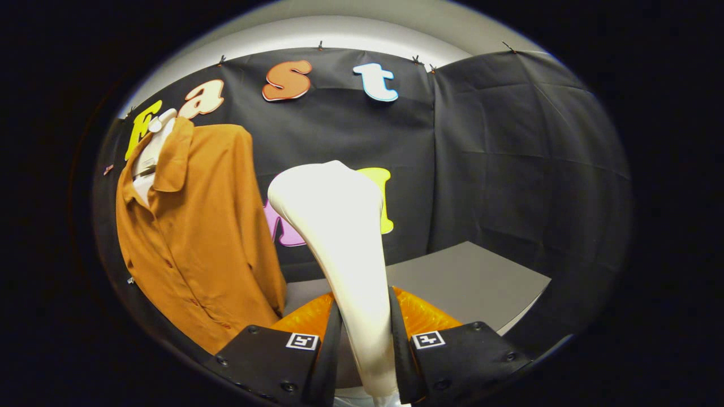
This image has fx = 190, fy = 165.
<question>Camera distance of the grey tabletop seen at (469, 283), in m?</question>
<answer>0.315 meters</answer>
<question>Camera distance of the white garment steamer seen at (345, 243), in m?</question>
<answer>0.115 meters</answer>
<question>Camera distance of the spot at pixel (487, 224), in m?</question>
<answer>0.731 meters</answer>
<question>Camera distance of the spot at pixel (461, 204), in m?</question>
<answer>0.846 meters</answer>
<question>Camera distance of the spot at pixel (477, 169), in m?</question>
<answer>0.734 meters</answer>
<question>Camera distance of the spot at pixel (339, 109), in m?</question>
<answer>0.652 meters</answer>
